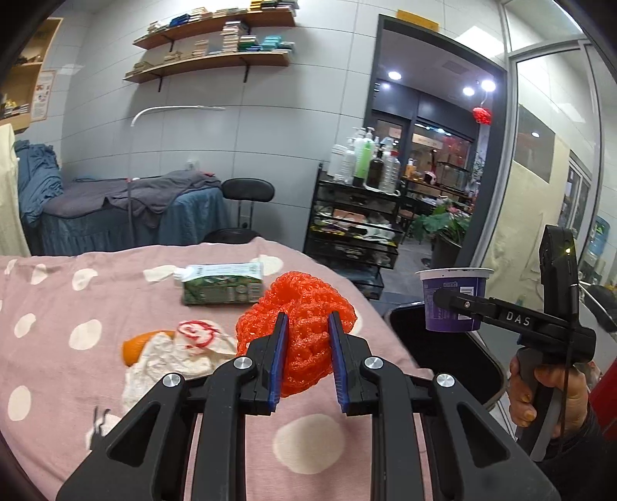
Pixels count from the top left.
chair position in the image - (246, 193)
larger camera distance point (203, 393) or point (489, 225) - point (489, 225)
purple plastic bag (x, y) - no purple plastic bag in view
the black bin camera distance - 0.5m
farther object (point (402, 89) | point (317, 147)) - point (402, 89)
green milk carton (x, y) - (221, 283)
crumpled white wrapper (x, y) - (181, 349)
